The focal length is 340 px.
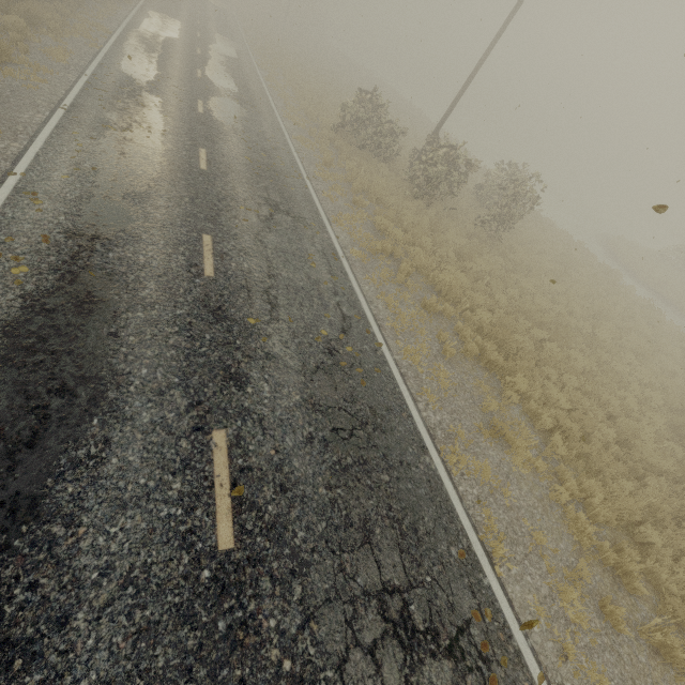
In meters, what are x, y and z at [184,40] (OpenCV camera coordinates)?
(-9.29, -17.79, 20.16)

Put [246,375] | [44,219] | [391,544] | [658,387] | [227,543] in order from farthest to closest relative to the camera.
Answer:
[658,387], [44,219], [246,375], [391,544], [227,543]

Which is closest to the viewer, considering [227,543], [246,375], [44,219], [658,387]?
[227,543]

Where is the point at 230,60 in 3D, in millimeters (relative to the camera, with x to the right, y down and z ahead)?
(-6899, -17395, 21125)

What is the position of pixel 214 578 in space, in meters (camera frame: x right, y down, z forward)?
(-1.38, 2.54, 3.69)

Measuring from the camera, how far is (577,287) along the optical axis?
15.6 metres

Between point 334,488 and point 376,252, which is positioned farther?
point 376,252

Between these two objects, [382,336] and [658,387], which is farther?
[658,387]

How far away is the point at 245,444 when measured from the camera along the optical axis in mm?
4828

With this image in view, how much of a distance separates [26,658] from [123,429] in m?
2.16

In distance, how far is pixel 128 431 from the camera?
173 inches

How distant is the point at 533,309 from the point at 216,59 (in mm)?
22175

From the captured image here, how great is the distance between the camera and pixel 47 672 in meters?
2.87

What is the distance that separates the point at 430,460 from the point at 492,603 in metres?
2.05

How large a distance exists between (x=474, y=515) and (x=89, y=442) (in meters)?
5.75

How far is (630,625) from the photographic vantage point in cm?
546

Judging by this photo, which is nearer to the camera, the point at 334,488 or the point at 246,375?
the point at 334,488

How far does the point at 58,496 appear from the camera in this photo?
3695 mm

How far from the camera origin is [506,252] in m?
15.9

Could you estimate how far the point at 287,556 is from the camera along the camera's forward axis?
13.4 ft
